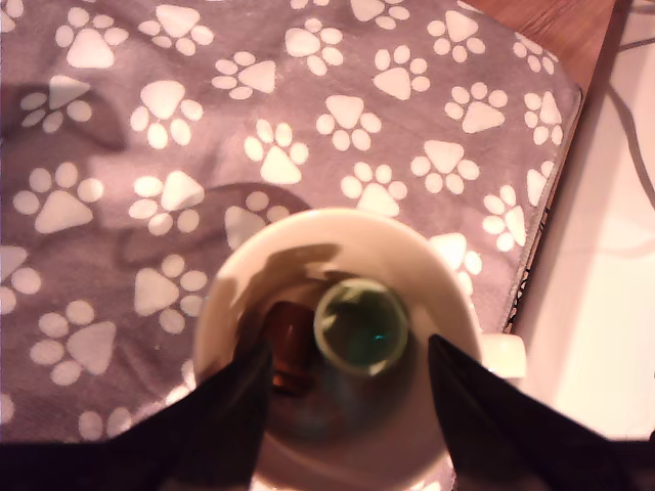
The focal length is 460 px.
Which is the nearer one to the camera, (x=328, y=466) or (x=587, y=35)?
(x=328, y=466)

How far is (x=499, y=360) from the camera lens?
0.483 ft

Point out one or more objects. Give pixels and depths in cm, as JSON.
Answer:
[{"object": "pale green round capsule", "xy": [360, 327], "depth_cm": 18.8}, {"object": "brown coffee capsule", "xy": [291, 343], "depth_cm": 17.2}]

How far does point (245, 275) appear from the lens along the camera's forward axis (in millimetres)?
139

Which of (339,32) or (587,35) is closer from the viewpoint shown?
(339,32)

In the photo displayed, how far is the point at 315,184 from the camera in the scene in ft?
0.73

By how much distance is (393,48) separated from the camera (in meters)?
0.25

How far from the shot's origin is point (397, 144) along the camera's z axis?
237mm

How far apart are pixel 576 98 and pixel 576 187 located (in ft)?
0.22

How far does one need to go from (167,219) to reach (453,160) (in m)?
0.14

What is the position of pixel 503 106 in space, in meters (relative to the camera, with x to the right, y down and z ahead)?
(0.094, -0.078, 0.254)

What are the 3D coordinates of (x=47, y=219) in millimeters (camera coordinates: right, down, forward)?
(-120, -13, 196)

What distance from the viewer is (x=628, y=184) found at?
0.799 feet

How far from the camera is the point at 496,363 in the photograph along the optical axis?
14.6 cm

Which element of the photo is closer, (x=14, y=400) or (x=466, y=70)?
(x=14, y=400)

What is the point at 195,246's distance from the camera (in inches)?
8.06

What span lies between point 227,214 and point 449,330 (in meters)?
0.11

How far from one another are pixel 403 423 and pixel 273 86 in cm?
16.8
